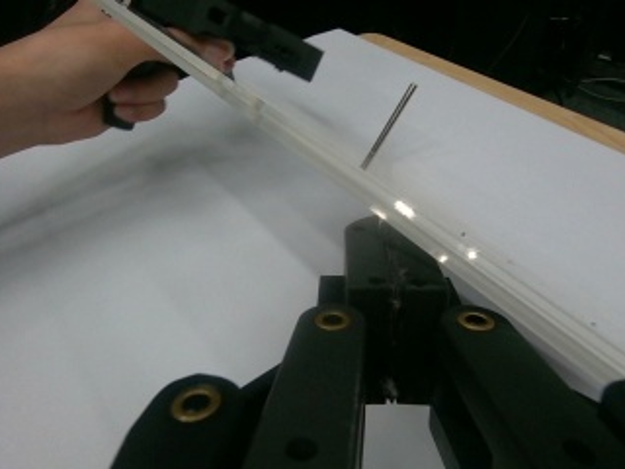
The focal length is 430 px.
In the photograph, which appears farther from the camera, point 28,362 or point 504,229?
point 504,229

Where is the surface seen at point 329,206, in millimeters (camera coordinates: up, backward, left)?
(22, -324, -13)

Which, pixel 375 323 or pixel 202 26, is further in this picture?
pixel 202 26

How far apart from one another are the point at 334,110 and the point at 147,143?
0.591 ft

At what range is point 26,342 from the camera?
25.7 centimetres

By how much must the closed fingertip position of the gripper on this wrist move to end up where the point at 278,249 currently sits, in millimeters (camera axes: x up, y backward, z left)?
(-4, -184, 39)

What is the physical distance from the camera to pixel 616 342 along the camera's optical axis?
23.2cm

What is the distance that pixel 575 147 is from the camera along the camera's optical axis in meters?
0.36

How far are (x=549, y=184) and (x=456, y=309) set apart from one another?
1.018 feet

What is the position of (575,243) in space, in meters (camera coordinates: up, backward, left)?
(-0.006, -0.286, -0.185)

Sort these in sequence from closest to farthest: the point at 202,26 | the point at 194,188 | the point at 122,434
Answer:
the point at 122,434, the point at 202,26, the point at 194,188

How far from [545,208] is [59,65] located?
0.33 metres

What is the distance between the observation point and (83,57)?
0.24 metres

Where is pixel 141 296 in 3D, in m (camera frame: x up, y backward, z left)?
(-0.039, -0.275, 0.108)

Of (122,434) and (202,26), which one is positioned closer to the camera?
(122,434)

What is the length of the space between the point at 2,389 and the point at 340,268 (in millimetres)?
200

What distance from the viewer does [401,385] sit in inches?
3.27

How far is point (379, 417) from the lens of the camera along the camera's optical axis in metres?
0.21

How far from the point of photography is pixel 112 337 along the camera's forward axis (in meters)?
0.26

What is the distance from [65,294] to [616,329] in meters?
0.34

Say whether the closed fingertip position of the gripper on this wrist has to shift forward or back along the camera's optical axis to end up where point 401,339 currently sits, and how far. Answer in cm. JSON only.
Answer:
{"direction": "back", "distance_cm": 3.1}

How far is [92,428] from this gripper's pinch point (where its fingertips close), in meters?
0.19

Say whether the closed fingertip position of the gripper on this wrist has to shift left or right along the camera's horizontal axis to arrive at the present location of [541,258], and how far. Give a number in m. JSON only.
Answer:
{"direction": "right", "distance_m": 0.140}

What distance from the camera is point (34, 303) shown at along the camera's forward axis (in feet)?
0.91

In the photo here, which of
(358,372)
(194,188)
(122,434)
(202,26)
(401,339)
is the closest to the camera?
(358,372)

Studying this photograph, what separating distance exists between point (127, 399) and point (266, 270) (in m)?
0.11

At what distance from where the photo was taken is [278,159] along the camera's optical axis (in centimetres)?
37.0
